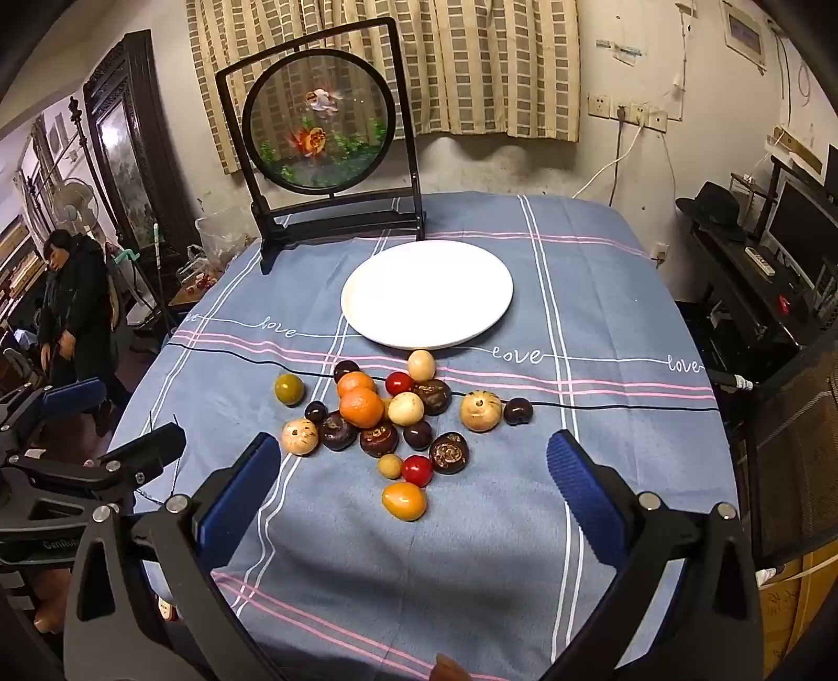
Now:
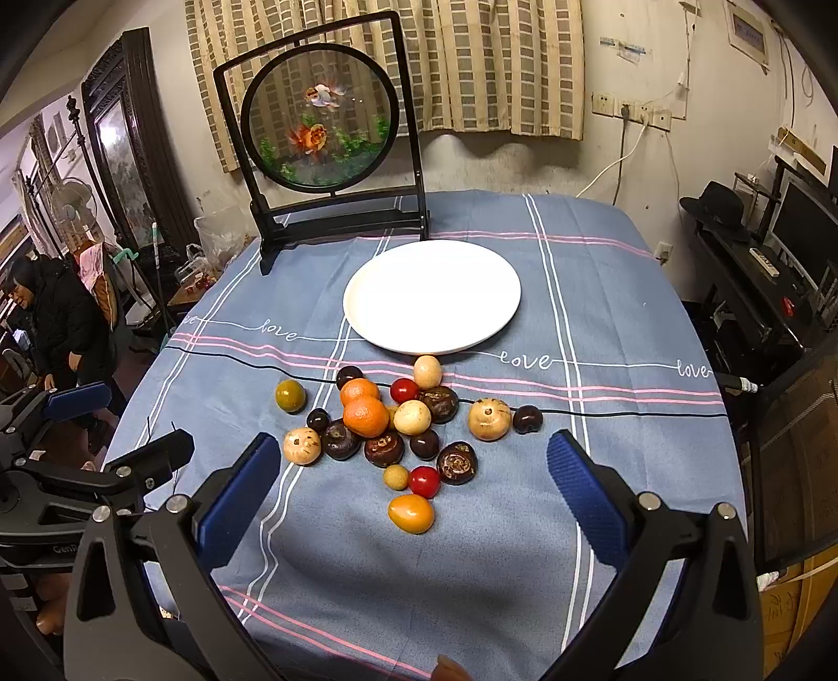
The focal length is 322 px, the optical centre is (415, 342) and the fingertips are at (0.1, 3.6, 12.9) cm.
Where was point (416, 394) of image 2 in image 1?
[410, 387]
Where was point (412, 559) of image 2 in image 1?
[404, 546]
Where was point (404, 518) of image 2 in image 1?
[397, 505]
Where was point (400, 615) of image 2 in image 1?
[392, 602]
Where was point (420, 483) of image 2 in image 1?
[413, 472]
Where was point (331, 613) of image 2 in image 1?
[325, 600]
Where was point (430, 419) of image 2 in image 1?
[423, 411]
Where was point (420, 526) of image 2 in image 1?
[412, 513]
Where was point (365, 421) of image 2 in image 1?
[361, 411]
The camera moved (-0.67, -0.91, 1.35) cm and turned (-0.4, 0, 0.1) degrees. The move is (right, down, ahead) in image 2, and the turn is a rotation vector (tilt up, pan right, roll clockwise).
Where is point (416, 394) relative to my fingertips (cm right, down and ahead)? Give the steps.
Same point in image 1: (410, 387)
Lens distortion: small
With the camera's turn undone = (410, 387) rotated by (0.4, 0, -0.1) degrees = (410, 385)
Shift in y = 385 - 394 = -9 px, too small to triangulate
Depth ≈ 35.9 cm
Right of the camera = (x - centre x) · depth / focal length = (416 - 415) · 35.9 / 322 = 0.1 cm
Down from the camera = (y - centre y) · depth / focal length = (394 - 342) · 35.9 / 322 = 5.8 cm
Offset = (right, down, depth) - fingertips = (0.1, 5.8, 35.9) - (0.1, 3.6, 12.9) = (0.0, 2.2, 23.0) cm
Would closing now pinch that exact spot? no
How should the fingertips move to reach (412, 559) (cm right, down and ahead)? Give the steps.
Same point in image 1: (404, 546)
Lens distortion: too large to triangulate
Depth ≈ 24.7 cm
Right of the camera ≈ -0.2 cm
Down from the camera ≈ 20.0 cm
Offset = (right, down, depth) - fingertips = (-0.2, 20.0, 24.7) - (0.1, 3.6, 12.9) = (-0.3, 16.4, 11.8) cm
Would closing now pinch that exact spot? no
